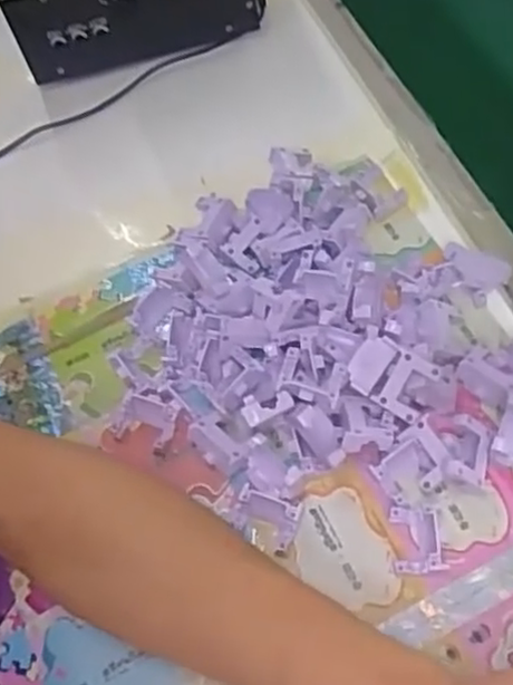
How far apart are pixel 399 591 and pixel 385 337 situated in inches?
5.42

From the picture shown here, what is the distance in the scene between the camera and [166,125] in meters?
0.605

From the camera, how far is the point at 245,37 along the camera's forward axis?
631mm

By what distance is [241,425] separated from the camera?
447 mm

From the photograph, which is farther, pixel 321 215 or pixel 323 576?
pixel 321 215

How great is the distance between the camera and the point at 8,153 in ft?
1.957

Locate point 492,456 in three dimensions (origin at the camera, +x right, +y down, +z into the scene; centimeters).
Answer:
(12.7, 6.2, 40.9)

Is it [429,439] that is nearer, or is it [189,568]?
[189,568]

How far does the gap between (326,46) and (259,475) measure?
1.200ft

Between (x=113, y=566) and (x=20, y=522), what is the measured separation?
0.164 ft

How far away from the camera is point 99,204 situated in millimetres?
612

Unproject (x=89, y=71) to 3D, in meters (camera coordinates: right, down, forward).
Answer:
(-0.130, -0.214, 0.629)

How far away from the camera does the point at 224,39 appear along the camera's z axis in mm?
625

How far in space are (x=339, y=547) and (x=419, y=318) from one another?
14.1cm

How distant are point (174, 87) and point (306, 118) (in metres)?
0.109

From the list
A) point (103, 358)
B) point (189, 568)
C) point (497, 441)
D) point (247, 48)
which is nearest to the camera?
point (189, 568)

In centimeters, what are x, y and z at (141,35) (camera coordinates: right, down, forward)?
(-8.7, -23.4, 60.5)

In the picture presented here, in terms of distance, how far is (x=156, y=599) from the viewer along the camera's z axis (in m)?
0.367

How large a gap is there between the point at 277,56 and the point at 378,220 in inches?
7.84

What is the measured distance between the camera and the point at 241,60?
24.72 inches

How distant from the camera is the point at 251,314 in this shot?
0.475 m

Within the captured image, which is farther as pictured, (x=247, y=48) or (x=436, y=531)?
(x=247, y=48)

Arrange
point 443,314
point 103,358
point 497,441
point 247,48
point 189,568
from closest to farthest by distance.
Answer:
point 189,568 → point 497,441 → point 443,314 → point 103,358 → point 247,48
